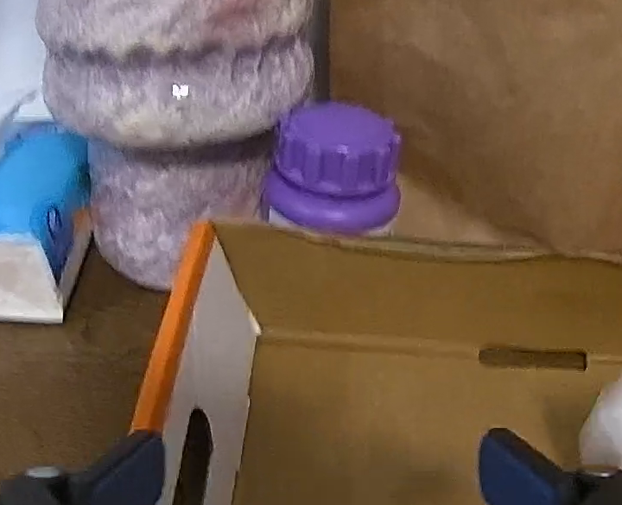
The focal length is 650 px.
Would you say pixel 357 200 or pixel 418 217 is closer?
pixel 357 200

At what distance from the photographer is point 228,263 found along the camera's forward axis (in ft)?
0.916

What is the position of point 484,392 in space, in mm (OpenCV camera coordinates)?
(81, 65, 288)

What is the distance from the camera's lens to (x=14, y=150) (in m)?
0.330

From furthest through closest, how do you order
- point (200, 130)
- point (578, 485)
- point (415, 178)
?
point (415, 178), point (200, 130), point (578, 485)

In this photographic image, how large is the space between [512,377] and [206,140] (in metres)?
0.179

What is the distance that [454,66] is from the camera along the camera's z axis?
11.11 inches

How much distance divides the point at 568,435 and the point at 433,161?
0.146m

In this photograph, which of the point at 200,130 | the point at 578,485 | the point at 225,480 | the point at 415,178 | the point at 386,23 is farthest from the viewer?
the point at 415,178

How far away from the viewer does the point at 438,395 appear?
285 millimetres

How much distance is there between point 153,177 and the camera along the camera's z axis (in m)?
0.295

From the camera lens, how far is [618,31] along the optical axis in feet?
0.808

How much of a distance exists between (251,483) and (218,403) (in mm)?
37

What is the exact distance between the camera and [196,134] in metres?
0.262

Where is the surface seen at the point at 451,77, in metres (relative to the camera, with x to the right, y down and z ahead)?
(0.064, -0.081, 0.285)

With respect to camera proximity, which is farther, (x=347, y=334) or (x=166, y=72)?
(x=347, y=334)

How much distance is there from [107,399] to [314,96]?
18.5cm

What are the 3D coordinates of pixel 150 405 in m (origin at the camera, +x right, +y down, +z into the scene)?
(-0.049, 0.046, 0.187)

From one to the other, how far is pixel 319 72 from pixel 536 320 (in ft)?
0.546

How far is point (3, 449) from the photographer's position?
0.249 metres

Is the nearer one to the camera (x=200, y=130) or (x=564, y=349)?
(x=200, y=130)

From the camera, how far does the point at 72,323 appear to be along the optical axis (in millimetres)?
313

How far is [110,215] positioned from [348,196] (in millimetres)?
128
